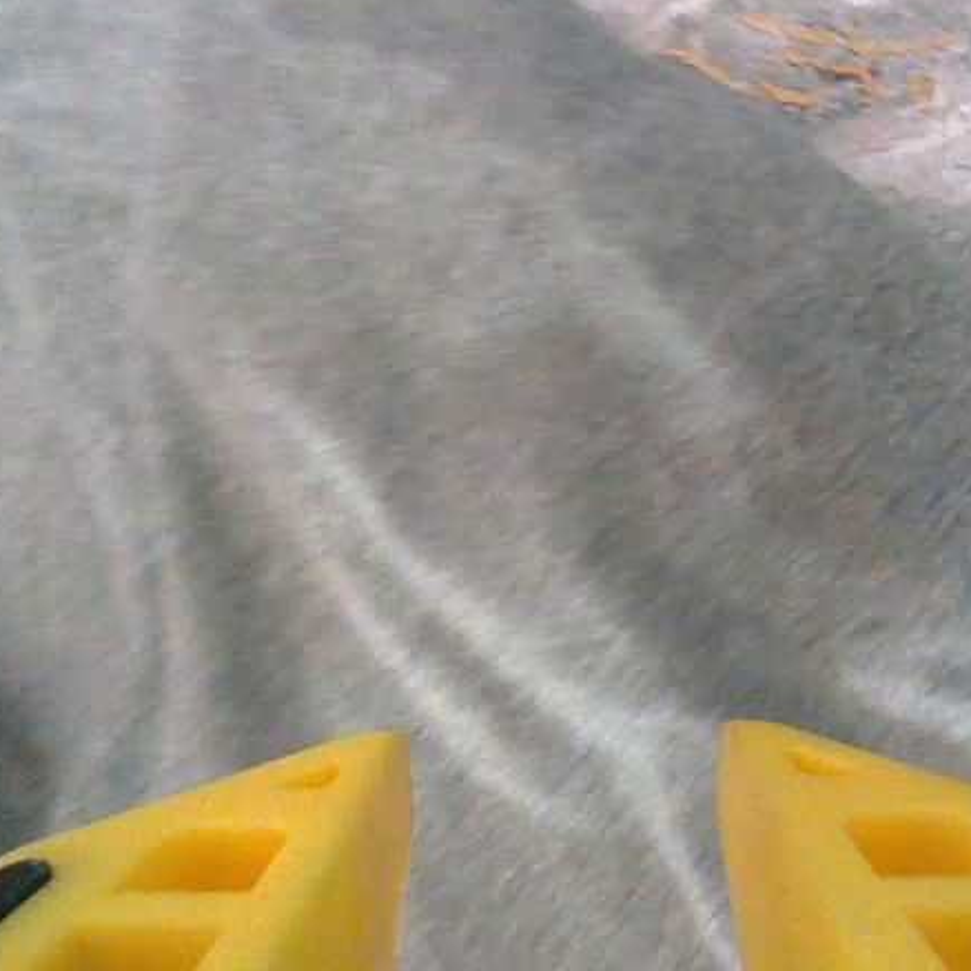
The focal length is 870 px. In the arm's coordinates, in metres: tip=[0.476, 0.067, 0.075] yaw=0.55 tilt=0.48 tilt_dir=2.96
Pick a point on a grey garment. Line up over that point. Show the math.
Grey garment: at (358, 349)
Spot straight below the gripper: (683, 608)
Gap right in the image ≈ -0.061 m
Gap up in the image ≈ 0.044 m
Image right, in the arm's axes = (cos(yaw), sin(yaw)) = (cos(0.55), sin(0.55)) = (0.853, 0.523)
Image up, in the arm's axes = (-sin(yaw), cos(yaw)) = (-0.523, 0.853)
Move = gap right × image right + gap up × image up = -0.061 × (0.853, 0.523) + 0.044 × (-0.523, 0.853) = (-0.075, 0.006) m
New position = tip + move = (0.476, 0.067) + (-0.075, 0.006) = (0.401, 0.073) m
Length of the move = √((-0.075)² + 0.006²) = 0.075 m
Already lined up (within 0.02 m)? 0.075 ≥ 0.02, so no
